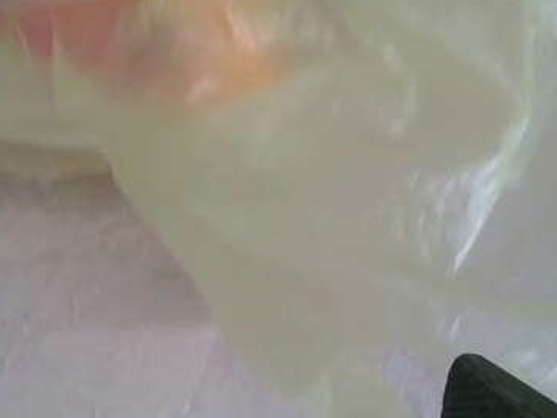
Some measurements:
- How distant is pixel x=163, y=340 from pixel x=35, y=286 (cm)? Digits only.
= 6.5
- What's the camera's distance to pixel x=69, y=410 (cm)? Digits only.
= 25.0
- camera to pixel x=35, y=286 distance pls
Measure in cm. Digits only.
= 24.8
